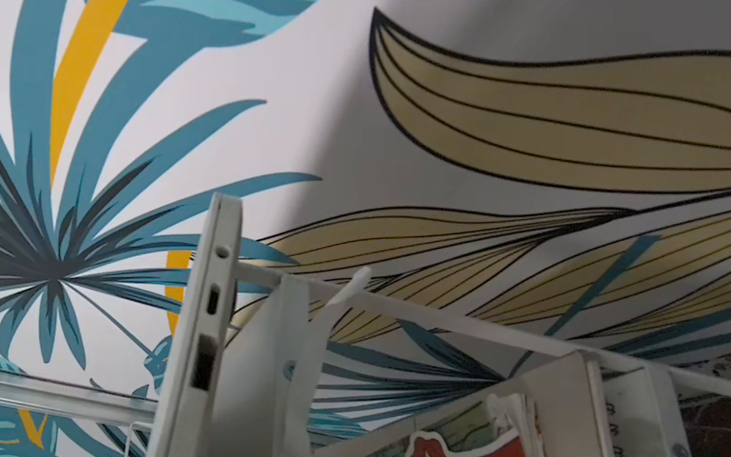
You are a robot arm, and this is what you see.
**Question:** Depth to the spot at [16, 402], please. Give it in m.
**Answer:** 0.554

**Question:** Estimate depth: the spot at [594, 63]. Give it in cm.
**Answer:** 24.8

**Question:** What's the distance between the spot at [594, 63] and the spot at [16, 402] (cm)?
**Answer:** 64.3

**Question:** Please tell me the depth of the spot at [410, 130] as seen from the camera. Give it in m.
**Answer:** 0.271

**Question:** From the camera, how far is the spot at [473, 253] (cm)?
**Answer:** 35.6

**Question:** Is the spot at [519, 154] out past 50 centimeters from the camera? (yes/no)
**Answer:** no

